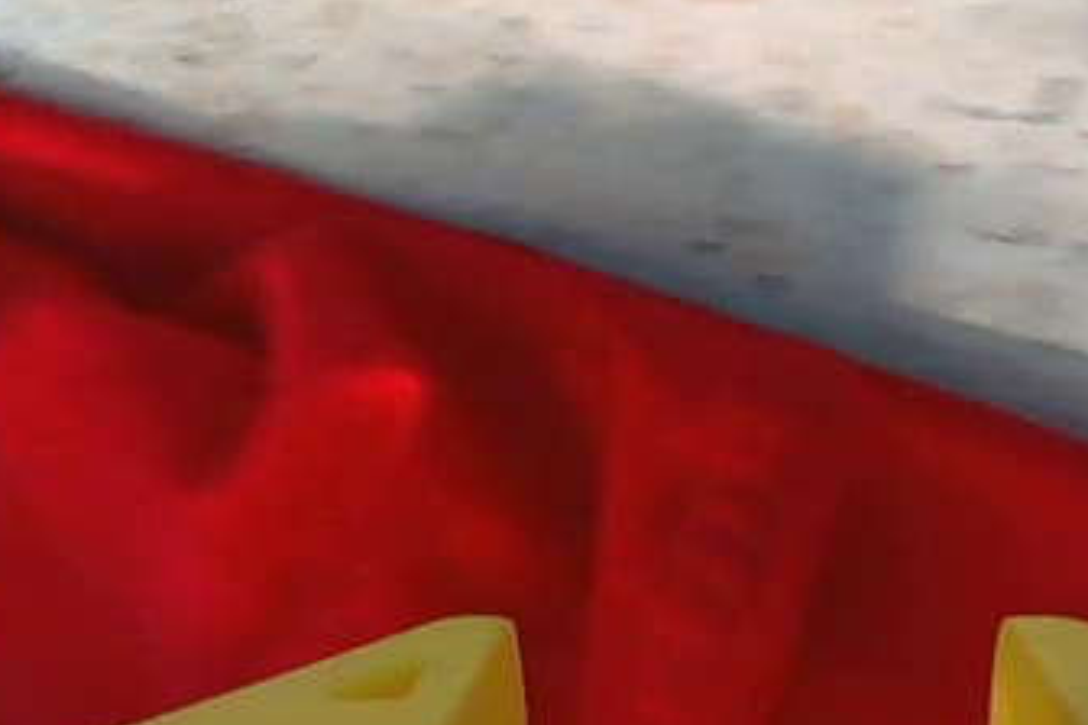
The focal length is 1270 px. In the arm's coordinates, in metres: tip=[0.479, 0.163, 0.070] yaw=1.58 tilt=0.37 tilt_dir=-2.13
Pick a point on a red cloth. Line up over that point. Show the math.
Red cloth: at (160, 422)
Where the gripper would land: (885, 431)
Error right in the image ≈ -0.082 m
Error up in the image ≈ -0.003 m
Image right, in the arm's axes = (cos(yaw), sin(yaw)) = (cos(1.58), sin(1.58)) = (-0.009, 1.000)
Image up, in the arm's axes = (-sin(yaw), cos(yaw)) = (-1.000, -0.009)
Move = error right × image right + error up × image up = -0.082 × (-0.009, 1.000) + (-0.003) × (-1.000, -0.009) = (0.004, -0.082) m
New position = tip + move = (0.479, 0.163) + (0.004, -0.082) = (0.483, 0.081) m
Distance to move = √(0.004² + (-0.082)²) = 0.082 m
Lined up to begin with (within 0.02 m)? 0.082 ≥ 0.02, so no
